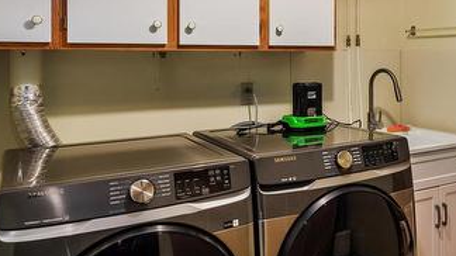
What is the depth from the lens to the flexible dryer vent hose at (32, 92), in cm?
165.3
